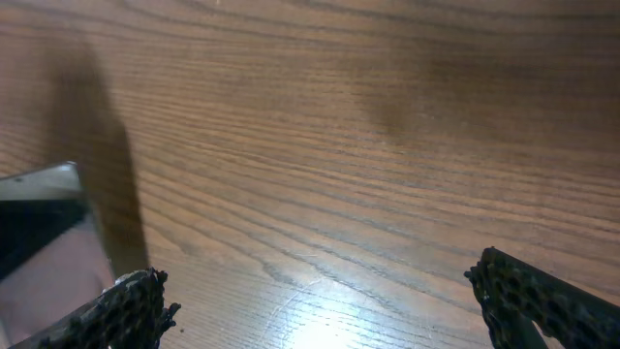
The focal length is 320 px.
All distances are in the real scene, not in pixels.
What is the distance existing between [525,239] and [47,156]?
0.452 m

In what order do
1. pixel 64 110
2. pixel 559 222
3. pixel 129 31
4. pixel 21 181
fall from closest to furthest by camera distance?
pixel 559 222, pixel 21 181, pixel 129 31, pixel 64 110

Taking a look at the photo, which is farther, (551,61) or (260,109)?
(260,109)

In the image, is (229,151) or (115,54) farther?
(115,54)

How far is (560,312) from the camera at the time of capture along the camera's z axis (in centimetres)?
6.8

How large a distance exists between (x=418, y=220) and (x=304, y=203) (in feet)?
0.276

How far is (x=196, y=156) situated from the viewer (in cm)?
28.0

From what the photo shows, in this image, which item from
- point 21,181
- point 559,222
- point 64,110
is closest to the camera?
point 559,222

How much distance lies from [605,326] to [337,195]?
18.1 cm

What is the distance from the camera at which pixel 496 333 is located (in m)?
0.073

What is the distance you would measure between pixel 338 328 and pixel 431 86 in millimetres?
187

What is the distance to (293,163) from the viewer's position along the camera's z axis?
25.0 cm

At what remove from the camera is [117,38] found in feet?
1.049

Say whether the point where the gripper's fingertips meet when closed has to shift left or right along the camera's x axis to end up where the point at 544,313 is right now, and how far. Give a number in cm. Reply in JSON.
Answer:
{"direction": "right", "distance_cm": 5.5}

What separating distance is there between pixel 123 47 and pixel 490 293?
0.368 metres

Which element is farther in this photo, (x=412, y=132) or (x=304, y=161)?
(x=304, y=161)

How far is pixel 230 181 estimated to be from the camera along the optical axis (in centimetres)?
26.7

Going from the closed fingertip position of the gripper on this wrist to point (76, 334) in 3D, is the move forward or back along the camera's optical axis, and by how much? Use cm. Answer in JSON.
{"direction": "back", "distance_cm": 3.1}

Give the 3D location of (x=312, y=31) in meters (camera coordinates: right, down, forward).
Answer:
(0.004, -0.113, 0.251)

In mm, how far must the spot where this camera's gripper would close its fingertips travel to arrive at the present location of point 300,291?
158

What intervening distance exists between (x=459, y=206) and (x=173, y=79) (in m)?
0.265

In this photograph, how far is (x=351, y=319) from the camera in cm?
22.8

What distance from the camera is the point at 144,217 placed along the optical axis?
0.295 meters

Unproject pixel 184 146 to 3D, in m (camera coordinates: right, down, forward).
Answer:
(-0.111, -0.024, 0.285)

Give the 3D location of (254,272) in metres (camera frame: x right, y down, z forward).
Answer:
(-0.043, 0.081, 0.255)

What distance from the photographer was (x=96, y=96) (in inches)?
12.77

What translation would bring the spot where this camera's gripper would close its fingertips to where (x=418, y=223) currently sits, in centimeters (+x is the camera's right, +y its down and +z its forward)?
(7.8, 0.0, 12.3)
